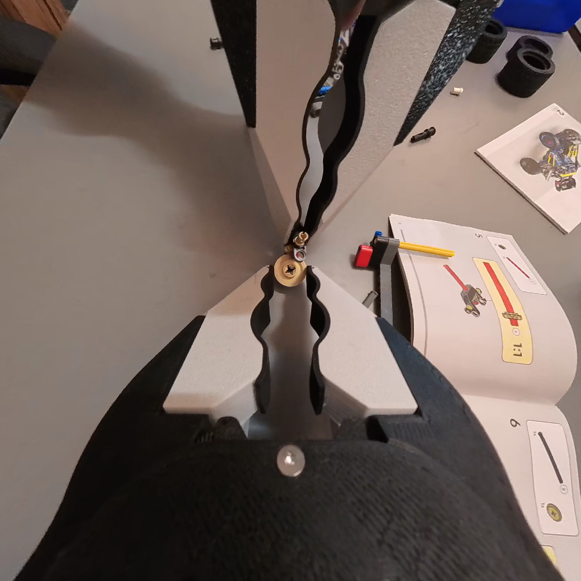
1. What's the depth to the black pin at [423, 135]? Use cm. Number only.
21.9
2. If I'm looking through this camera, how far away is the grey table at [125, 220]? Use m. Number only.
0.165
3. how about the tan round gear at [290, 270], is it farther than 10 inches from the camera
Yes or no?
no
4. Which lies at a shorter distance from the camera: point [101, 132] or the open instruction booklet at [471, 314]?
open instruction booklet at [471, 314]
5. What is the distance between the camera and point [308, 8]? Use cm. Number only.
7.2
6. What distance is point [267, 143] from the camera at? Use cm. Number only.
9.6
